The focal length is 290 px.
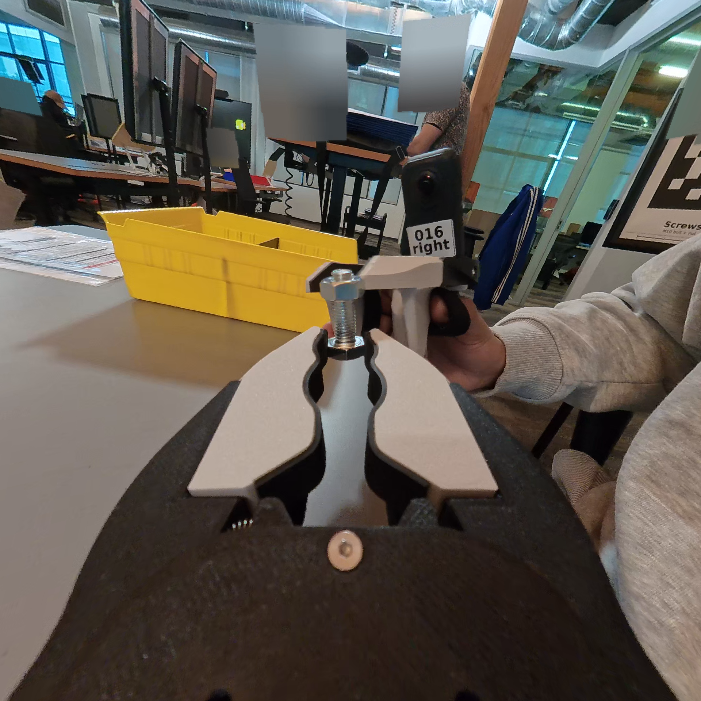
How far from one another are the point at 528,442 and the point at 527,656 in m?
1.65

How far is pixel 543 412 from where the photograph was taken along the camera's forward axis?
5.427 feet

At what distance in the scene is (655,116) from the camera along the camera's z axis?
353.9cm

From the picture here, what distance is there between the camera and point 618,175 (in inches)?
154.83

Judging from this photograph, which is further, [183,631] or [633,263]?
[633,263]

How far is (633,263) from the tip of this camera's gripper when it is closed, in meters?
2.97

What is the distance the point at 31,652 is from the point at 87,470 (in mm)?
88

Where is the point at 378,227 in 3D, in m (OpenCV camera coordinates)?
(0.251, -1.110, 2.648)

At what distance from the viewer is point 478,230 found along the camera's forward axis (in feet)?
7.60

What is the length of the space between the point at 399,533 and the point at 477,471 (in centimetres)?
2.5

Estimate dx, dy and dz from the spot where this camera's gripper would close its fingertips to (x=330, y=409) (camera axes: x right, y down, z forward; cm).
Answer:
(-1.7, 6.3, 12.6)

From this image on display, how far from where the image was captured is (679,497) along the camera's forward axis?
0.557 feet

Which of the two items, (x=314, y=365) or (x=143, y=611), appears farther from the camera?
(x=314, y=365)

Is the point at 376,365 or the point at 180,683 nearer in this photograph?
the point at 180,683

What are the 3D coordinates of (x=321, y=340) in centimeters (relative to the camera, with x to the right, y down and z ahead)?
(-1.1, -0.4, 11.6)

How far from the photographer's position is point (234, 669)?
0.04 m

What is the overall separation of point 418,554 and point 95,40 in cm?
838.5

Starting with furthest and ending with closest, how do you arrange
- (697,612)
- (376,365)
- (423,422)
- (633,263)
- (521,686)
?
(633,263)
(697,612)
(376,365)
(423,422)
(521,686)

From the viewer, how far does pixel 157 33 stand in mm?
838

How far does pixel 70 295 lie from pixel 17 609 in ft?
1.22

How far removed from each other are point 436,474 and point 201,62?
1606 mm

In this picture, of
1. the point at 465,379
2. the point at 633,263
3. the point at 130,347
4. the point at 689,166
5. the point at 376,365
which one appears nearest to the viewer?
the point at 376,365

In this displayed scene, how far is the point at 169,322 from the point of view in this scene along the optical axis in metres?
0.35

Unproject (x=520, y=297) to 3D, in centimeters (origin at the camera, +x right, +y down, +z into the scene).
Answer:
(217.5, -67.4, 375.6)

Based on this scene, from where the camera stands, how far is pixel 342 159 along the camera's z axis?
1.49 meters

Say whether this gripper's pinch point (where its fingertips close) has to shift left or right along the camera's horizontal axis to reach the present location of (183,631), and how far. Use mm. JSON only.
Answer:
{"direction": "left", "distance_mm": 22}

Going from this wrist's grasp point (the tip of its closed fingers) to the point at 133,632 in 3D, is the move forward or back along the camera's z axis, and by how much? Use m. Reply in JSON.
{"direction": "back", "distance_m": 0.103}
